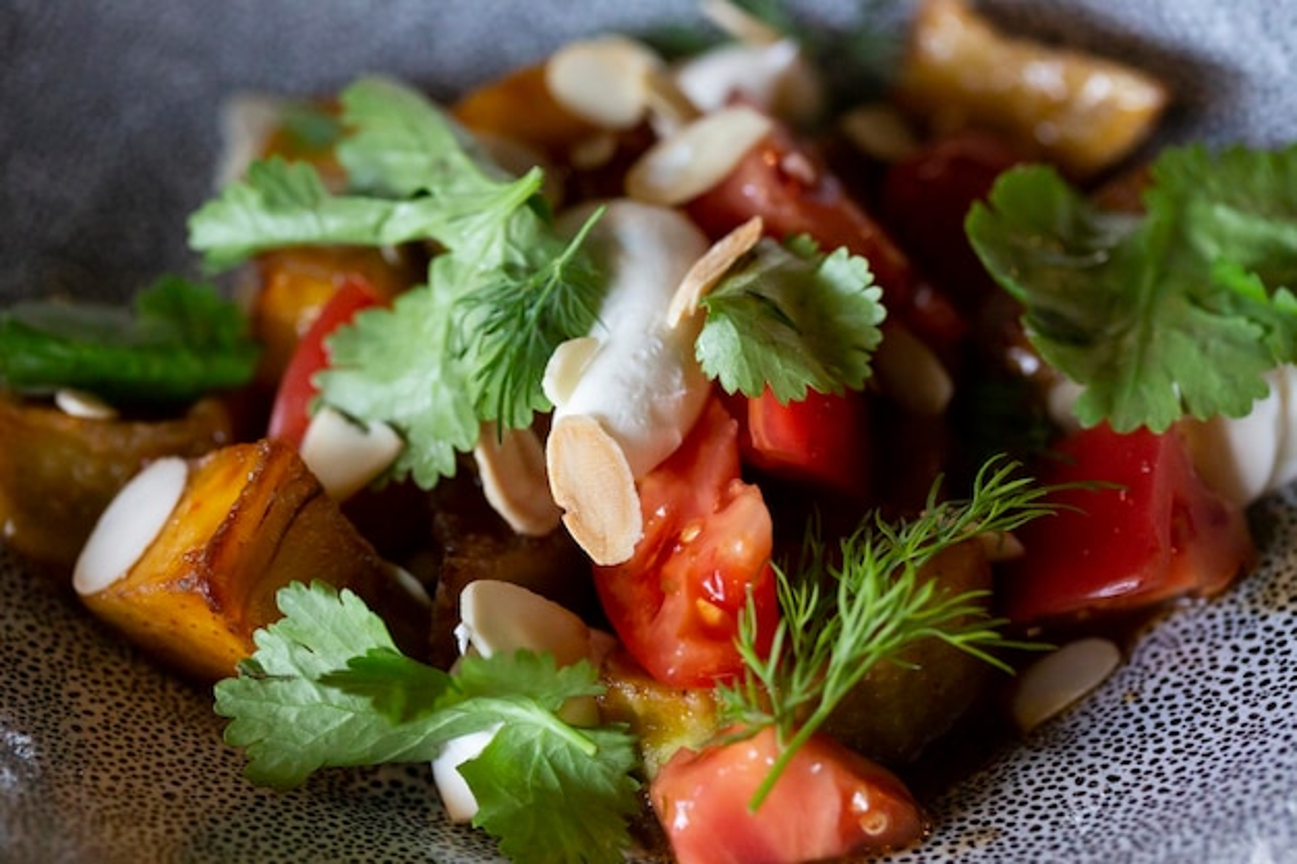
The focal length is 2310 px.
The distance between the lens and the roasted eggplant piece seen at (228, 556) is 22.8 cm.
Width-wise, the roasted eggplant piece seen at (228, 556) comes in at 2.3 cm.
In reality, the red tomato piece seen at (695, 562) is 1.7 cm wide.
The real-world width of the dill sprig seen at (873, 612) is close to 2.3 cm.
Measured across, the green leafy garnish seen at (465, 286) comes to 3.1 cm.
